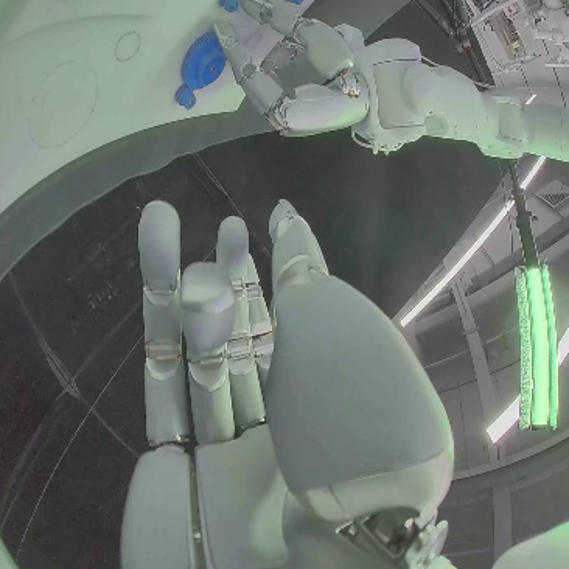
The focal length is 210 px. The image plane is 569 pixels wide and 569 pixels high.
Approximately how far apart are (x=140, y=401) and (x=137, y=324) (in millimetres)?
211

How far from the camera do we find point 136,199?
0.63 m

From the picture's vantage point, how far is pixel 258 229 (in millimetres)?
931

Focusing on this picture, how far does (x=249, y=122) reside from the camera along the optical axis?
44.3cm

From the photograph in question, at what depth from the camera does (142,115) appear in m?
0.18

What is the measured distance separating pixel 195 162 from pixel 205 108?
60.7cm

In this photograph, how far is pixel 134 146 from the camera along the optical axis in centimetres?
20.8

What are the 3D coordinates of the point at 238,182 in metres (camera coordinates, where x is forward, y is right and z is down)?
(0.835, -0.195, -0.341)

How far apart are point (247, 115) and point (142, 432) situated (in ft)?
2.70

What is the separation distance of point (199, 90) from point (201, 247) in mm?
617

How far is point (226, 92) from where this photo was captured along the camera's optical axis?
0.925 feet

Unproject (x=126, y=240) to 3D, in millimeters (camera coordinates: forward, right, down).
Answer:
(603, -539, -124)

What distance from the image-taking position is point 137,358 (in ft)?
1.95

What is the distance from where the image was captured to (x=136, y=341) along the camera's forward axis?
23.48 inches

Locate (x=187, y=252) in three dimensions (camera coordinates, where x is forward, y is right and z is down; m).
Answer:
(0.760, -0.373, -0.099)

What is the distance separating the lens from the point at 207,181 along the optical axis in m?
0.83
